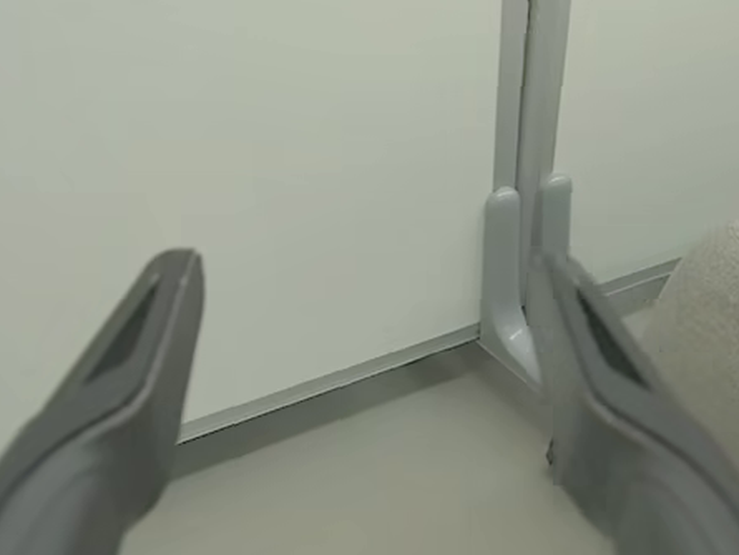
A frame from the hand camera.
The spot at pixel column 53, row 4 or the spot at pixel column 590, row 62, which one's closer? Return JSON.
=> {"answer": "spot at pixel column 53, row 4"}
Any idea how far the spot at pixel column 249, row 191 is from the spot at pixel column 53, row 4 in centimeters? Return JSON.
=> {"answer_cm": 21.4}
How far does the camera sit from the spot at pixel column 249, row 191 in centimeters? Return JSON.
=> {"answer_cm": 67.6}
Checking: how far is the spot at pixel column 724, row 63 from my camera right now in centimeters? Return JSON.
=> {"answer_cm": 89.3}
